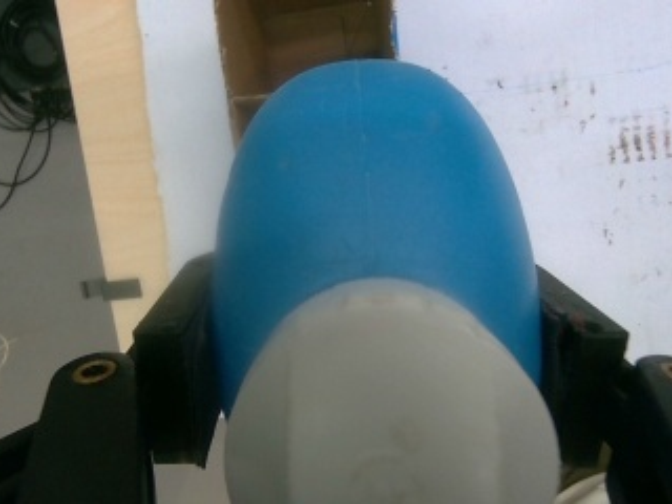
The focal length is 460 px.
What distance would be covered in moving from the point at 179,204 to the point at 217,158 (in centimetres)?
6.1

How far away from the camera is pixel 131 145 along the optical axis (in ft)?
1.491

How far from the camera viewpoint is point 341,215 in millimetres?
72

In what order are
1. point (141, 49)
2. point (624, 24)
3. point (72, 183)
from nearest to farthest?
point (624, 24) → point (141, 49) → point (72, 183)

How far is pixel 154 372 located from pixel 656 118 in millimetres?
471

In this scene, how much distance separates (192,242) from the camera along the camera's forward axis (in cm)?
45.7

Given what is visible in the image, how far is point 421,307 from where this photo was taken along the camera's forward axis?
0.062m

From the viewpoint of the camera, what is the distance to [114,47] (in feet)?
1.437

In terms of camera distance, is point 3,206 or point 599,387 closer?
point 599,387

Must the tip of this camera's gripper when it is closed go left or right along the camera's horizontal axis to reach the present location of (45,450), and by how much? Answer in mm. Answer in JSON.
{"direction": "left", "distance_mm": 40}

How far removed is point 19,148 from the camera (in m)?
1.125

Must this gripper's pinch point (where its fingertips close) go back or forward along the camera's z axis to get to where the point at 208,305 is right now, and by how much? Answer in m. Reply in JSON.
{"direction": "back", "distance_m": 0.032}

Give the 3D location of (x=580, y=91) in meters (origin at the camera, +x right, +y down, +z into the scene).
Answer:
(0.212, -0.139, 0.405)

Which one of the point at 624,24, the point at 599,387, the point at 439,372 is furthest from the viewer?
the point at 624,24

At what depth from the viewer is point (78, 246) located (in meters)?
1.161

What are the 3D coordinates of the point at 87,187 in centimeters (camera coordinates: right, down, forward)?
(-63.7, -16.4, 113.1)

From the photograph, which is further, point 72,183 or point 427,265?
point 72,183

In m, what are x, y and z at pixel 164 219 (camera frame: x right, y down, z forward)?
(-0.175, -0.033, 0.458)

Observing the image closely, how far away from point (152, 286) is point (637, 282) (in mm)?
476

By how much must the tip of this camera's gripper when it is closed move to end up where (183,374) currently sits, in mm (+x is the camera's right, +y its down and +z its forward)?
(-28, 12, -42)

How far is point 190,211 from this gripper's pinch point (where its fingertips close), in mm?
373

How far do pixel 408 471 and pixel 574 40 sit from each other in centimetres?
44.7

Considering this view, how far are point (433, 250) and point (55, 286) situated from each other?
1358 mm

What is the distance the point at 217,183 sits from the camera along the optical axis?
17.46 inches

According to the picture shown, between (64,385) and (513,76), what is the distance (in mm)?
430

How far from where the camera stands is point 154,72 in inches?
16.96

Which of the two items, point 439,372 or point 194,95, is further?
point 194,95
